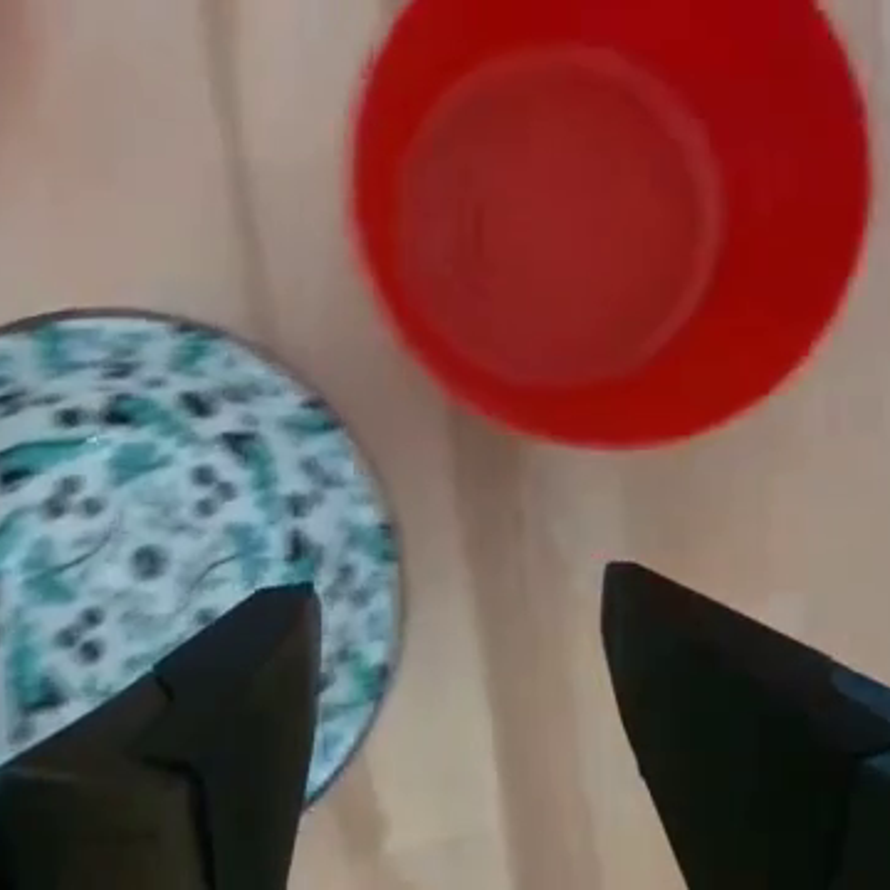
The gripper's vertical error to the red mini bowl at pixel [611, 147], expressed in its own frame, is 6 cm up.
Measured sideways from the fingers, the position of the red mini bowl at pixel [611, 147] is 5 cm to the right.
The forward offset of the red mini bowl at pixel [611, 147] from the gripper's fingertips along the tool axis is 14 cm.
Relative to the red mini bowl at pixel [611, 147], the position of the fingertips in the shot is lower.
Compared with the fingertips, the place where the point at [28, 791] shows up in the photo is lower.
